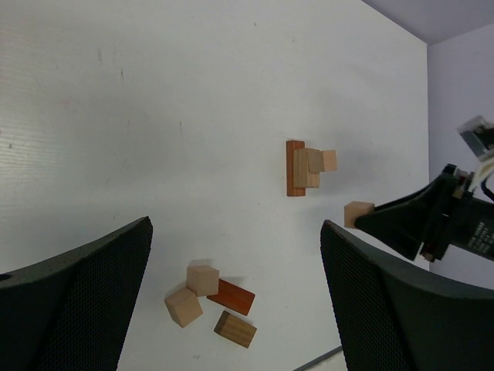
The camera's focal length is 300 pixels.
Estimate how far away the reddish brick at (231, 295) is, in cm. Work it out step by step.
Real size ≈ 2.8 cm
Endpoints: (226, 306), (236, 286)
Apparent size = √((236 − 226)² + (306 − 286)²) = 22 px
Distance from the camera = focal length × real size / apparent size = 300 × 2.8 / 22 = 38.2 cm
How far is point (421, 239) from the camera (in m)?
0.325
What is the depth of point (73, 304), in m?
0.083
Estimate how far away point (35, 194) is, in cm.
28.9
